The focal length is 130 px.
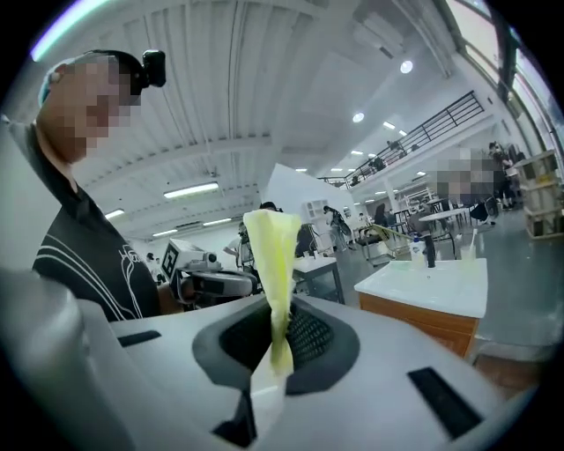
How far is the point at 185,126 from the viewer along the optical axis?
1.32 m

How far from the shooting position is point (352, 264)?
8.309 ft

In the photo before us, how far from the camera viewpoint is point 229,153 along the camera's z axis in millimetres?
2194

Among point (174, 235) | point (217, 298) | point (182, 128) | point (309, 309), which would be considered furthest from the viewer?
point (174, 235)

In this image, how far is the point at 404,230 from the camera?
3154mm

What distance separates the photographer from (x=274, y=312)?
0.301ft

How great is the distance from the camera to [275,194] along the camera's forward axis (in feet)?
13.35

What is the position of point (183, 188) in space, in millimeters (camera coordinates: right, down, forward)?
(-2089, -861, 2428)

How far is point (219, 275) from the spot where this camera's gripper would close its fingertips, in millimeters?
123

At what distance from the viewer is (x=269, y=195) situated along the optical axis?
397.8cm

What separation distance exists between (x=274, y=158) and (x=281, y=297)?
281.1 cm

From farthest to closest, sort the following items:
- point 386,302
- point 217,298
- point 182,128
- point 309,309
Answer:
point 182,128
point 386,302
point 217,298
point 309,309

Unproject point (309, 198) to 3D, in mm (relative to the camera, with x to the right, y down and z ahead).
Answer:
(1013, -1031, 4543)

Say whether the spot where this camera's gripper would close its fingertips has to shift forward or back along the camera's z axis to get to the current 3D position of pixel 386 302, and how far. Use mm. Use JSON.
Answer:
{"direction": "forward", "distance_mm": 360}

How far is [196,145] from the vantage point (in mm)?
1725

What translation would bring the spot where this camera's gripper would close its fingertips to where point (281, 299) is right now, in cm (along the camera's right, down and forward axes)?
(0.7, 0.0, -1.4)

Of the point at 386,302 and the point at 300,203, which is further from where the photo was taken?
the point at 300,203

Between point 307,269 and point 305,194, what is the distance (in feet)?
11.83

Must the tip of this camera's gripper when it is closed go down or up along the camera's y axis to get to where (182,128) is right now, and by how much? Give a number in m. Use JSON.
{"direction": "up", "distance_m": 1.433}

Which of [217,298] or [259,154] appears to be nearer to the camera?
[217,298]

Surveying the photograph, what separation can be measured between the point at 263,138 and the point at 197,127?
107.0 cm

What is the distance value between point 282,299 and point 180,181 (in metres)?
3.44

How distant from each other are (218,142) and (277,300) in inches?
97.47

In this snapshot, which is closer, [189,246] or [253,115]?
[189,246]

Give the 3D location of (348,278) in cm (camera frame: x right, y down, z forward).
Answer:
(111.7, 84.0, 198.2)

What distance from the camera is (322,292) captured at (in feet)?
4.55

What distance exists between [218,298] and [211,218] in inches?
190.59
